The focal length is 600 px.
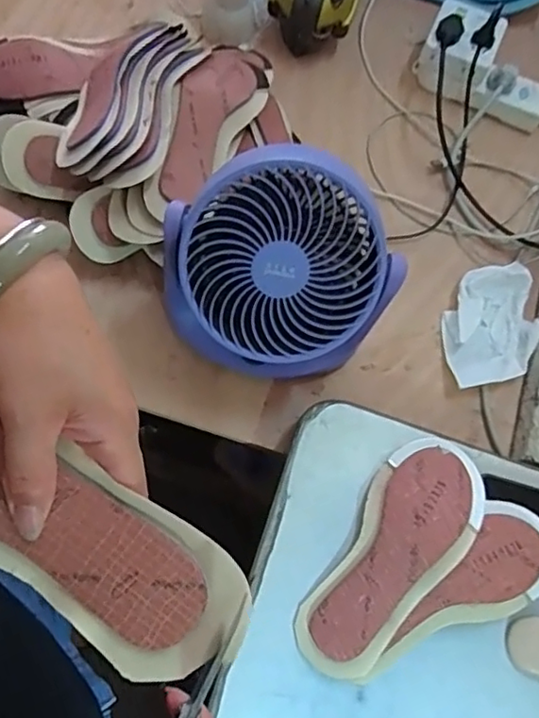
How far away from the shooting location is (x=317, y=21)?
2.534 ft

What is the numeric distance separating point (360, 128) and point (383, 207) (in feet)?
0.388

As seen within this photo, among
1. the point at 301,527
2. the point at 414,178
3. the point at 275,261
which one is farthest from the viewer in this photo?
the point at 414,178

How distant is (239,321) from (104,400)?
278mm

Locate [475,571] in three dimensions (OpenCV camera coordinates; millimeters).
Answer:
(182, 190, 535)

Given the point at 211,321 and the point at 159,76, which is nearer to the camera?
the point at 211,321

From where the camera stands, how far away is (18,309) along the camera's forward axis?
0.833 feet

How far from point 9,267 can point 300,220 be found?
0.942ft

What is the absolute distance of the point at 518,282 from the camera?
0.723 m

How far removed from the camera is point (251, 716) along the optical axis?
19.92 inches

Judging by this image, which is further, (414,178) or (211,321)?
(414,178)

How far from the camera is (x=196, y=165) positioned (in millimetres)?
647

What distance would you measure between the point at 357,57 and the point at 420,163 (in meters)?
0.180

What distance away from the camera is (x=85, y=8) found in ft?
2.673

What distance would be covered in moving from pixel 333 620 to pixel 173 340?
336 millimetres

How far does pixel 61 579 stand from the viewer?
275mm

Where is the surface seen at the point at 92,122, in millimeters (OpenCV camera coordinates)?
(-184, -242, 626)

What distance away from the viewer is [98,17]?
0.818 m

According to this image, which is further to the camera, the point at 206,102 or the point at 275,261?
the point at 206,102

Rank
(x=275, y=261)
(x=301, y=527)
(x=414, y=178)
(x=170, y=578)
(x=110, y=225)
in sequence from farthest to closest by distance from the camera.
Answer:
(x=414, y=178) > (x=110, y=225) > (x=301, y=527) > (x=275, y=261) > (x=170, y=578)

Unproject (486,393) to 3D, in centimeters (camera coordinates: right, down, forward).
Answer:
(24.3, 4.2, 69.7)

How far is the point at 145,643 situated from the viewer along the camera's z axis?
10.69 inches

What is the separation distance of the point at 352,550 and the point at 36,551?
0.345m
